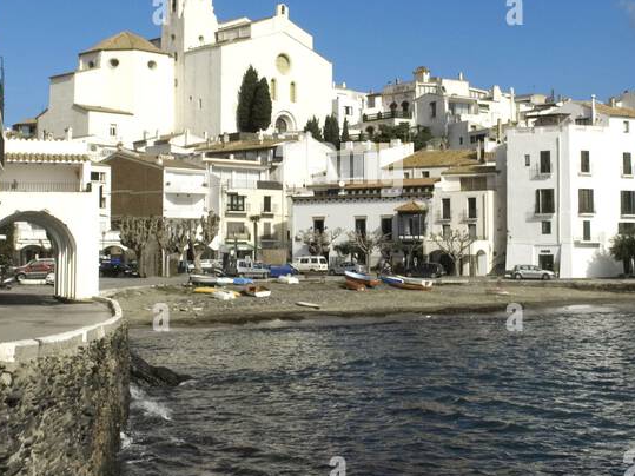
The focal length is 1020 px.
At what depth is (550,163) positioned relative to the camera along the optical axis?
251 ft

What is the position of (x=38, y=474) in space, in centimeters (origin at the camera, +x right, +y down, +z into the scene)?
(-321, 272, 1188)

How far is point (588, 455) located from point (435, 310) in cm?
3744

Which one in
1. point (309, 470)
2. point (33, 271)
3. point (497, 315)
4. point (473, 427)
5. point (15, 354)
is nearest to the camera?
point (15, 354)

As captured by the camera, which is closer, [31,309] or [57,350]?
[57,350]

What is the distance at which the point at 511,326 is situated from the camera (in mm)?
47147

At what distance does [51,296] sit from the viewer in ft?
136

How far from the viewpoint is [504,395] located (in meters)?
26.0

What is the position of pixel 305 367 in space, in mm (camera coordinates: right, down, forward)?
(-359, 4067, 32312)

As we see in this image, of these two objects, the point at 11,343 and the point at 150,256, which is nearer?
the point at 11,343

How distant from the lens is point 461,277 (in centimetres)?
7753

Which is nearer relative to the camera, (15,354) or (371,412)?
(15,354)

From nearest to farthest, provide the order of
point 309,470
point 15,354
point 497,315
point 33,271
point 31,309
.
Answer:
point 15,354 < point 309,470 < point 31,309 < point 497,315 < point 33,271

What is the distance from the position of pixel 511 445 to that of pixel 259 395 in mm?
8614

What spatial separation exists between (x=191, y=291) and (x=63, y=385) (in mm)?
42021

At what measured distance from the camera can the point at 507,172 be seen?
3112 inches

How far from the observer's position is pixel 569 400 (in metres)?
25.3

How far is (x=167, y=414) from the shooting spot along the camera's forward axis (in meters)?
23.7

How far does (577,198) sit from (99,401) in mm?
63392

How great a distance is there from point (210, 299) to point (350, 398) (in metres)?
29.1

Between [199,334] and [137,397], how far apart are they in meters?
16.8

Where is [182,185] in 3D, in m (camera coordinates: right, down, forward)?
(-10.56, -4.10, 80.00)

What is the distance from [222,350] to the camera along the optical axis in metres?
37.3
